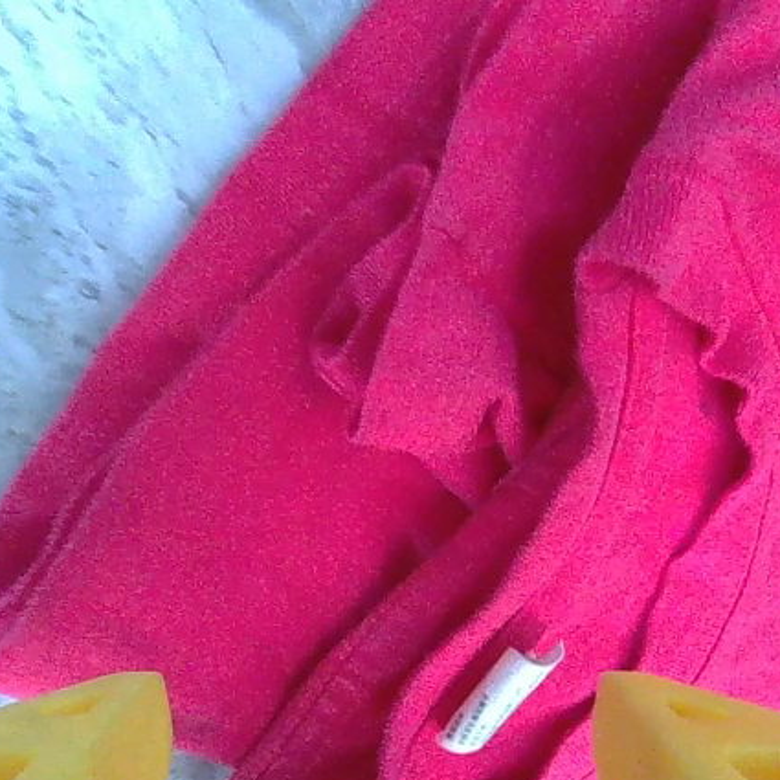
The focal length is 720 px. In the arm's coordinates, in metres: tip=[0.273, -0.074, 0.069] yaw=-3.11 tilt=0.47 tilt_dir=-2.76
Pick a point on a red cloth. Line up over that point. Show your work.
Red cloth: at (547, 344)
Spot straight below the gripper: (265, 559)
Gap right in the image ≈ 0.054 m
Gap up in the image ≈ 0.038 m
Image right, in the arm's axes = (cos(yaw), sin(yaw)) = (cos(-3.11), sin(-3.11)) = (-1.000, -0.032)
Image up, in the arm's axes = (-sin(yaw), cos(yaw)) = (0.032, -1.000)
Move = gap right · image right + gap up · image up = 0.054 · (-1.000, -0.032) + 0.038 · (0.032, -1.000) = (-0.053, -0.040) m
New position = tip + move = (0.273, -0.074) + (-0.053, -0.040) = (0.220, -0.114) m
Length of the move = √((-0.053)² + (-0.040)²) = 0.066 m
Lined up before moving (within 0.02 m)? 0.066 ≥ 0.02, so no
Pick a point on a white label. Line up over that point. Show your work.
White label: at (518, 674)
Spot straight below the gripper: (265, 559)
Gap right in the image ≈ 0.043 m
Gap up in the image ≈ -0.024 m
Image right, in the arm's axes = (cos(yaw), sin(yaw)) = (cos(-3.11), sin(-3.11)) = (-1.000, -0.032)
Image up, in the arm's axes = (-sin(yaw), cos(yaw)) = (0.032, -1.000)
Move = gap right · image right + gap up · image up = 0.043 · (-1.000, -0.032) + (-0.024) · (0.032, -1.000) = (-0.044, 0.023) m
New position = tip + move = (0.273, -0.074) + (-0.044, 0.023) = (0.229, -0.051) m
Length of the move = √((-0.044)² + 0.023²) = 0.050 m
Lined up before moving (within 0.02 m)? 0.050 ≥ 0.02, so no
